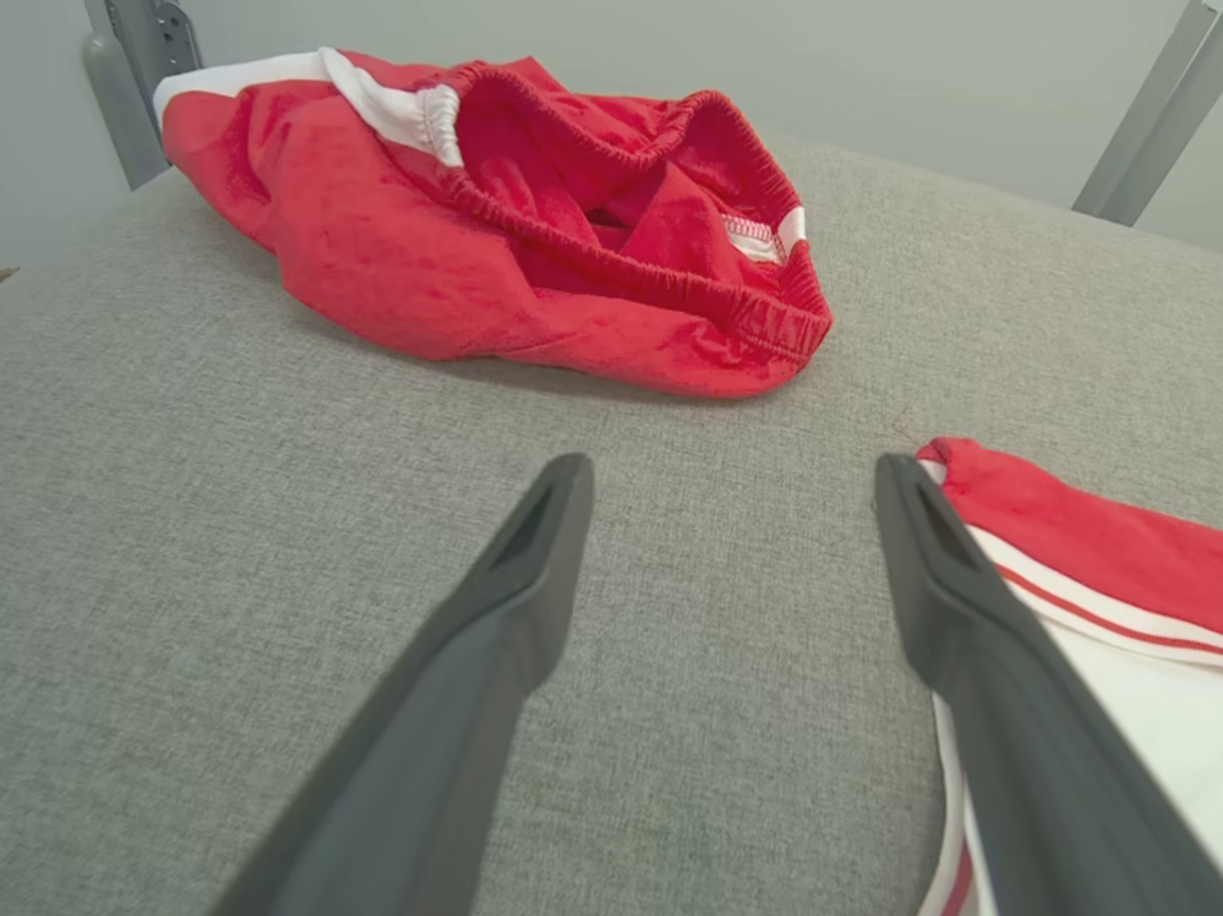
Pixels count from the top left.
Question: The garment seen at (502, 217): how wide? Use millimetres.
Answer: Around 93 millimetres across.

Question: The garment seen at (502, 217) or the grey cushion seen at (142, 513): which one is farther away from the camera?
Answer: The garment lies farther out.

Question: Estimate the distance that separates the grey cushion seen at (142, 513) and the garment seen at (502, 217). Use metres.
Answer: roughly 0.132 metres

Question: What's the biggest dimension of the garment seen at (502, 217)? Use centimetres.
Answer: around 23.0 centimetres

